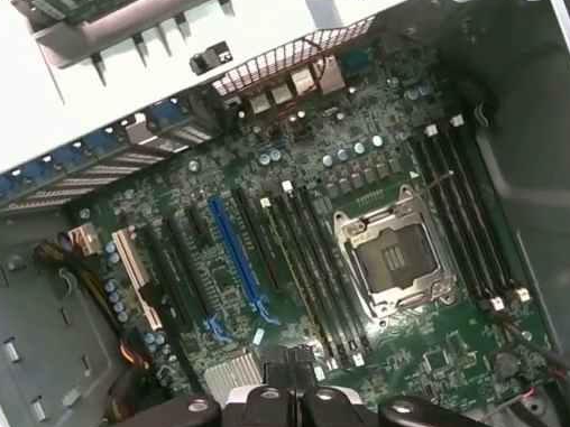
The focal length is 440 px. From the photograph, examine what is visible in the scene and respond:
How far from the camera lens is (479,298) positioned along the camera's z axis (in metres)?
0.354

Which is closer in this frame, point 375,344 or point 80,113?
point 80,113

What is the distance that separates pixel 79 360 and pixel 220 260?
12.7cm

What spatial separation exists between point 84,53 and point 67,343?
0.239 m

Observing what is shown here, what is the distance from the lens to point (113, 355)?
0.348 metres

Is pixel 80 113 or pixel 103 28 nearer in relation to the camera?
pixel 80 113

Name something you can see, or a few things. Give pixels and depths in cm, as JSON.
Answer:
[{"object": "motherboard", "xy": [350, 209], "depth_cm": 35.7}]

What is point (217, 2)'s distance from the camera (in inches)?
14.32

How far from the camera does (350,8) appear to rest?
0.703 feet

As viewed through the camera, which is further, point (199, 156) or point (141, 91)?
point (199, 156)

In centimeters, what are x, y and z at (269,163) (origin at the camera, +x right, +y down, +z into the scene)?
(-1.2, -4.0, 35.4)

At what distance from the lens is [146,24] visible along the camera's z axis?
1.192 feet

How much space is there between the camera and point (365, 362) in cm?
36.7

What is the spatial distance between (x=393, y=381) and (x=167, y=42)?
0.340m

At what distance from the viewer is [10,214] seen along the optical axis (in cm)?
28.8

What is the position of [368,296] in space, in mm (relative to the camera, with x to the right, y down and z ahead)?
(67, 67, 360)

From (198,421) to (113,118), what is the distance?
156 millimetres

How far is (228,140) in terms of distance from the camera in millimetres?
353
